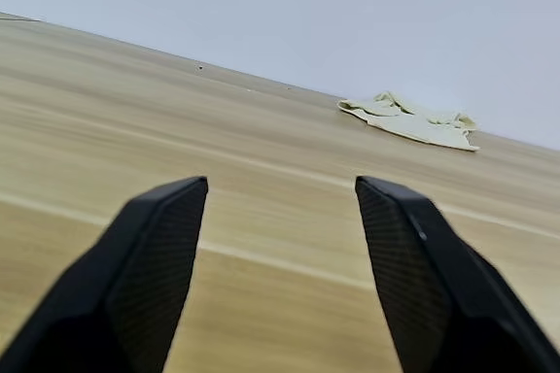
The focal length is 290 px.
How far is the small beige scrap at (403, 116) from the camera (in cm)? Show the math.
Actual size ≈ 21.5 cm
Edges: (347, 100), (467, 135)
Size in the image = √((467 - 347)² + (135 - 100)²) = 125 px
Distance = focal length · actual size / size in the image = 290 · 21.5 / 125 = 49.9 cm
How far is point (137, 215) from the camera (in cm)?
6.7
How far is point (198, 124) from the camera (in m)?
0.32
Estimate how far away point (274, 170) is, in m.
0.27
